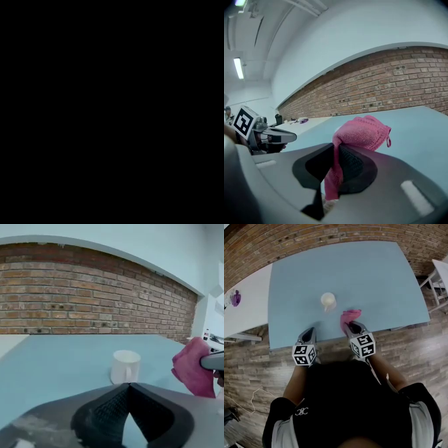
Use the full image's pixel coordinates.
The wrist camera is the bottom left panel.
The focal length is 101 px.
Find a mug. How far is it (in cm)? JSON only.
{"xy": [126, 366], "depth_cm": 26.1}
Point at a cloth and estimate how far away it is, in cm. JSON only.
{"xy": [194, 368], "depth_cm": 17.5}
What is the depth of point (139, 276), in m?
0.872
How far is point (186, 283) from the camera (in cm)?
101.6
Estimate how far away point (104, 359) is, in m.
0.440
